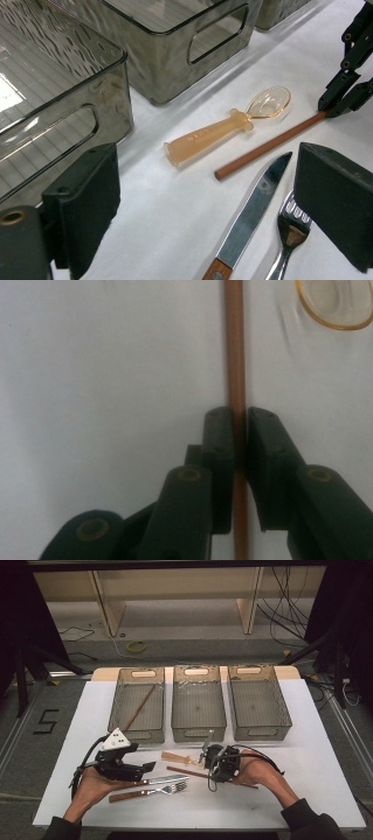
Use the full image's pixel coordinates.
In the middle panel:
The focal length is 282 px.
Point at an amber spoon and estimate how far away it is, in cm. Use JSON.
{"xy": [333, 288], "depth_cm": 10.5}
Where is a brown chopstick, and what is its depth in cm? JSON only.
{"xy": [235, 353], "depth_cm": 10.7}
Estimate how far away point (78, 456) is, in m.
0.112
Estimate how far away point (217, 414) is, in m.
0.091
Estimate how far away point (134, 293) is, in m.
0.106
